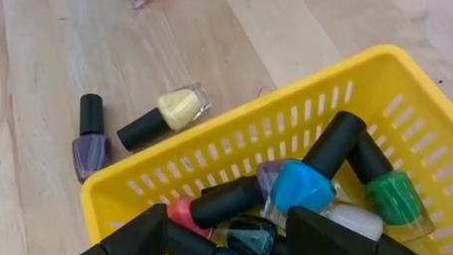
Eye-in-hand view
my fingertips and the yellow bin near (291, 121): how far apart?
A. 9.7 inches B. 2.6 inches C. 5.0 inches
B
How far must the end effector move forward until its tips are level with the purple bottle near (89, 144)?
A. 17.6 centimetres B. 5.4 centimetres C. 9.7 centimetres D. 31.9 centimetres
C
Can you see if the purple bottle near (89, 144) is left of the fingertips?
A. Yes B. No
A
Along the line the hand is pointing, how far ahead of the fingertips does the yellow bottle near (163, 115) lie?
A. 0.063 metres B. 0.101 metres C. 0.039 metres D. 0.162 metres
B
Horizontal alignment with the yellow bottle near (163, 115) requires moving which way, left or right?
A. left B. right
A
